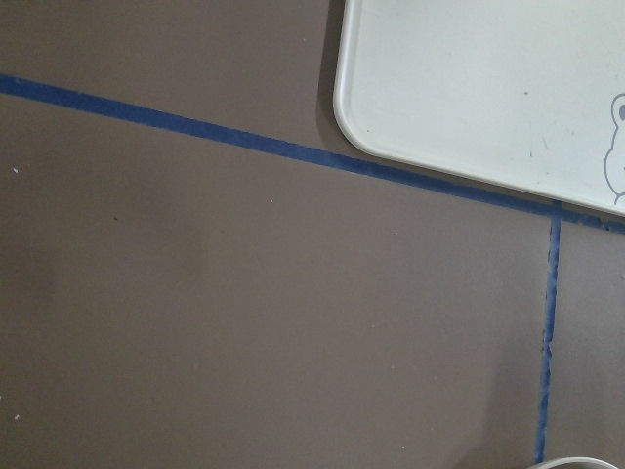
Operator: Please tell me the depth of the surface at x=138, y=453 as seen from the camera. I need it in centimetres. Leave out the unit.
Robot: 24.4
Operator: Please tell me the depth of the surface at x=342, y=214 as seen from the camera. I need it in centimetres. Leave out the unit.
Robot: 29.4
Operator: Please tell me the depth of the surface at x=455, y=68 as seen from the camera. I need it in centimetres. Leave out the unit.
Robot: 33.1
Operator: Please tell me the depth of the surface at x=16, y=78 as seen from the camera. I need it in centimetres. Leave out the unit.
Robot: 23.5
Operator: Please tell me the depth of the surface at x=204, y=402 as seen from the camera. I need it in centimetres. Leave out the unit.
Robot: 25.8
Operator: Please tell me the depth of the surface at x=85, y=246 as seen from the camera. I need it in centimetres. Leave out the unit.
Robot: 24.1
